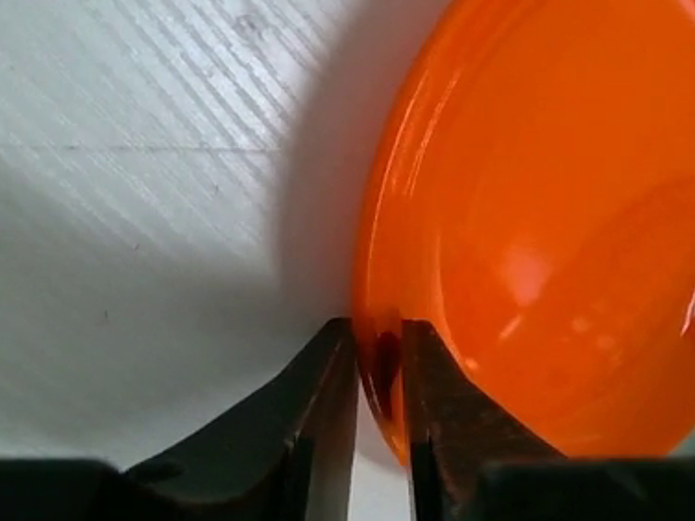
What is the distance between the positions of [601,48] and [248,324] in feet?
0.31

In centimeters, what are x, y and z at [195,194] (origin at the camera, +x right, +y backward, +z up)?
(-2.6, -12.6, 1.1)

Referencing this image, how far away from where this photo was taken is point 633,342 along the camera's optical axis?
0.652 ft

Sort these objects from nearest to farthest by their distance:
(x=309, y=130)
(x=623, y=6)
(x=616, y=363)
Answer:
(x=309, y=130)
(x=623, y=6)
(x=616, y=363)

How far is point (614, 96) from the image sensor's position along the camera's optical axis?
16.1 centimetres

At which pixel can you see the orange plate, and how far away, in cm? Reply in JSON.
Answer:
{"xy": [603, 170], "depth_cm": 16.9}

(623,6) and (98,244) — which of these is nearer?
(98,244)

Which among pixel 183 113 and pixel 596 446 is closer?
pixel 183 113

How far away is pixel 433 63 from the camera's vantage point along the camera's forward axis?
5.28 inches

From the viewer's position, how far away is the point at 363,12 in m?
0.13

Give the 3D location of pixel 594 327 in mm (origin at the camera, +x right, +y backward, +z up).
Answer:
(66, -188, -18)

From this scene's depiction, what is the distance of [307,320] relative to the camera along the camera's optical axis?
0.15 metres

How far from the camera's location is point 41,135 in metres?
0.11

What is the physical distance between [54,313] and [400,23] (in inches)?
3.12

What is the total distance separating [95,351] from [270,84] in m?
0.06

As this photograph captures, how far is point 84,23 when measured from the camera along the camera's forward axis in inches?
4.31

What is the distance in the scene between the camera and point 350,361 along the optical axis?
0.432ft

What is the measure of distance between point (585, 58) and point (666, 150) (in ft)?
0.14
